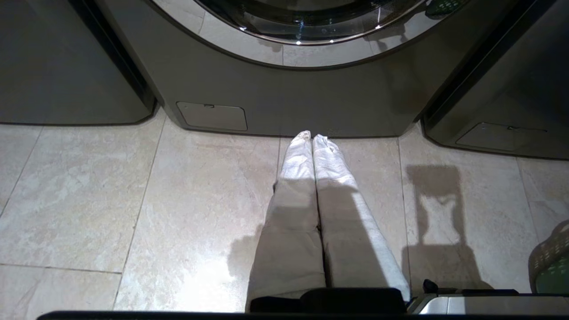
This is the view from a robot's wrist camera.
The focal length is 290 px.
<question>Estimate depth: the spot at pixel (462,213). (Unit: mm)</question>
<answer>Approx. 750mm.</answer>
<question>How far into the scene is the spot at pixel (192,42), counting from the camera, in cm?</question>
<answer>Approx. 51cm.</answer>
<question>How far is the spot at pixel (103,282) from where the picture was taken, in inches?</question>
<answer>Approx. 27in.</answer>
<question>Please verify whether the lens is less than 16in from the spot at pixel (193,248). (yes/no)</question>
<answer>No.</answer>
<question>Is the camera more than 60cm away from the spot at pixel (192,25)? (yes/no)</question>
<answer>No.</answer>
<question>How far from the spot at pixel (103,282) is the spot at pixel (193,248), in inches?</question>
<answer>Approx. 9in.</answer>
